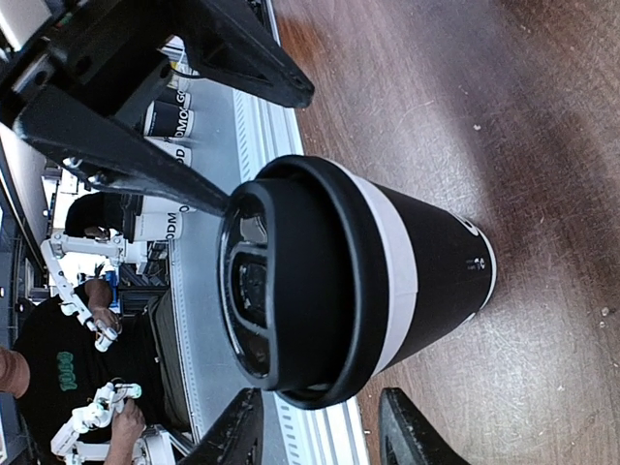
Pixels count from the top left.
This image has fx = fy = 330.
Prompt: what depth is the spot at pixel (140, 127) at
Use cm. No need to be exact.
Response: 58 cm

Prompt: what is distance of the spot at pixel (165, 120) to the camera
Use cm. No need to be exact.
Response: 60 cm

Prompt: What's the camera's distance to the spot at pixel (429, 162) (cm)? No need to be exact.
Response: 20 cm

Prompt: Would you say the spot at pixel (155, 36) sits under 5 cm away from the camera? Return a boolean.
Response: False

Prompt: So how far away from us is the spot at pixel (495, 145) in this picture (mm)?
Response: 159 mm

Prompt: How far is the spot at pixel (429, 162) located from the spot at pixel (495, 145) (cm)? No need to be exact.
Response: 5 cm

